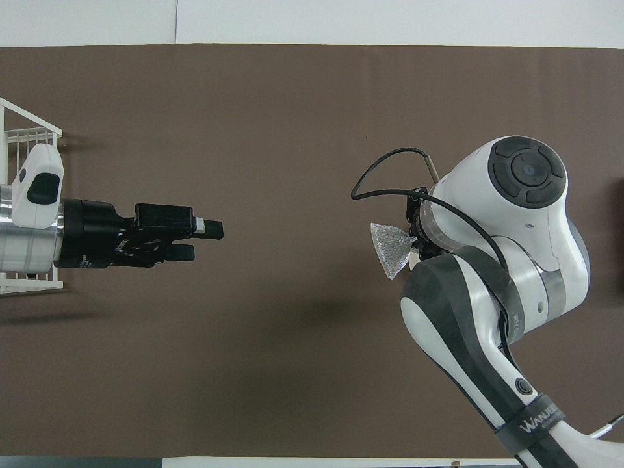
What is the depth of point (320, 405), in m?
0.817
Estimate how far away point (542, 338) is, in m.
0.837
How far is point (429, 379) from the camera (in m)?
0.830
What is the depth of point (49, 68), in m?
0.898
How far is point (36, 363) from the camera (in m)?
0.832
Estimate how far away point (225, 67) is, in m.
0.891
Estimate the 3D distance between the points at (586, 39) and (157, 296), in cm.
98.8
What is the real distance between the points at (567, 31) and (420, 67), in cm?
31.2
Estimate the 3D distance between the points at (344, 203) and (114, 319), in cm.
48.6
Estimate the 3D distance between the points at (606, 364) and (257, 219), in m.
0.715
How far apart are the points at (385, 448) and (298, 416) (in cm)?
16.9
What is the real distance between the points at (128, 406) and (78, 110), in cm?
58.2
